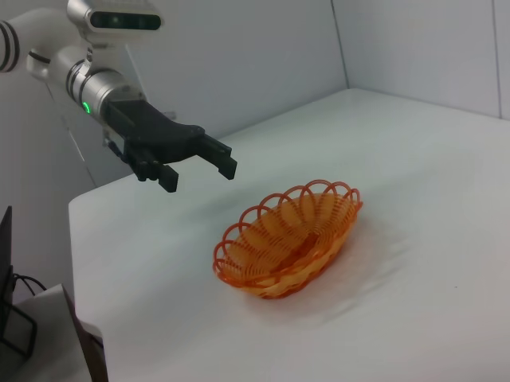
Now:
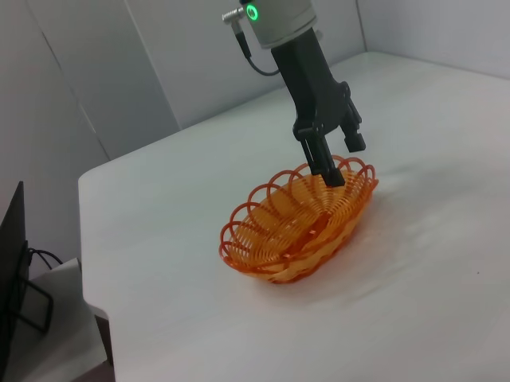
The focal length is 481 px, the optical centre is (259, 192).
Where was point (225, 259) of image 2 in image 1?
[219, 274]
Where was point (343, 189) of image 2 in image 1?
[329, 211]
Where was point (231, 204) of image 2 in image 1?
[221, 226]
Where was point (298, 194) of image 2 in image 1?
[287, 216]
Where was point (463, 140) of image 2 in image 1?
[440, 169]
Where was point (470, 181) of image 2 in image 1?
[447, 205]
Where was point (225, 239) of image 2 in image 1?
[218, 256]
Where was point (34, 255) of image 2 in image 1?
[18, 280]
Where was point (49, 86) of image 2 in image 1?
[40, 114]
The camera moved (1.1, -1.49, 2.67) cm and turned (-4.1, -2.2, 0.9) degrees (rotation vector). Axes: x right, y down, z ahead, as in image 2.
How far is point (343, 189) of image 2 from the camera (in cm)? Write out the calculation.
Same point in image 1: (329, 211)
Lens distortion: small
With the camera's turn undone = (329, 211) rotated by (4.1, 2.2, -0.9) degrees = (348, 175)
Parallax in y = 175 - 189 = -14 px
Pixels from centre = 175 - 192 = -17 px
Depth = (focal length * move down - pixels from centre * move ahead) / parallax = (481 * (-1.49) - (-17) * 2.67) / (-14) = (-716.69 - (-45.39)) / (-14) = -671.3 / (-14) = 47.9 cm
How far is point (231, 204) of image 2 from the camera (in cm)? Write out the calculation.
Same point in image 1: (221, 226)
Lens distortion: small
With the camera's turn undone = (221, 226) rotated by (4.1, 2.2, -0.9) degrees = (240, 192)
Parallax in y = 192 - 204 = -12 px
Pixels from centre = 192 - 192 = 0 px
Depth = (focal length * move down - pixels from centre * move ahead) / parallax = (481 * (-1.49) - 0 * 2.67) / (-12) = (-716.69 - 0) / (-12) = -716.69 / (-12) = 59.7 cm
